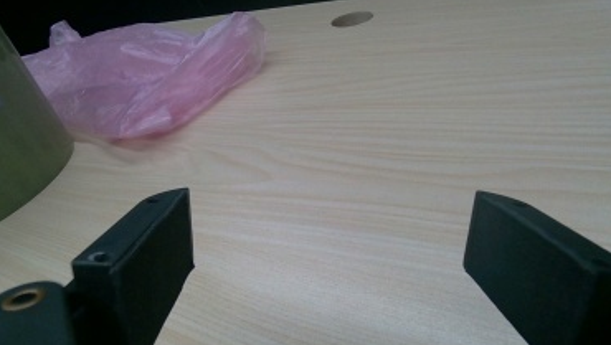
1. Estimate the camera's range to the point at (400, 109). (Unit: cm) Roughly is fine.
26
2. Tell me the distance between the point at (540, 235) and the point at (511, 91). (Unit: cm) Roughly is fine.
20
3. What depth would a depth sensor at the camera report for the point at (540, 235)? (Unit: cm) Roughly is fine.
7
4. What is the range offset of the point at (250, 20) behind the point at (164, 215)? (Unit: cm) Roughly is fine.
27
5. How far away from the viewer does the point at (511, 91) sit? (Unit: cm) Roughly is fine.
24
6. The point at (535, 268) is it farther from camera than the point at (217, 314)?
no
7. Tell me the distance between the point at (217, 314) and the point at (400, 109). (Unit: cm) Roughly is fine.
18
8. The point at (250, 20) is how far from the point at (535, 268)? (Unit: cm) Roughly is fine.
34
